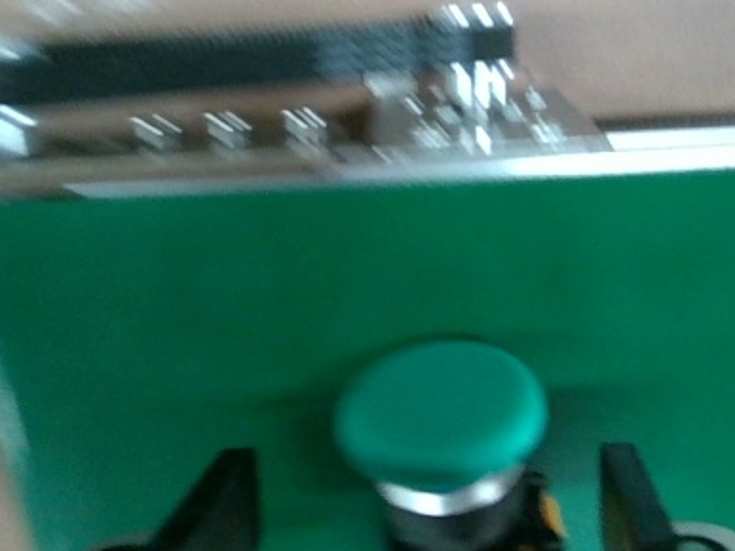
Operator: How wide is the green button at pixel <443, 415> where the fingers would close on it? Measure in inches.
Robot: Around 1.7 inches
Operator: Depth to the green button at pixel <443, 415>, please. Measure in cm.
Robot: Around 15.1 centimetres
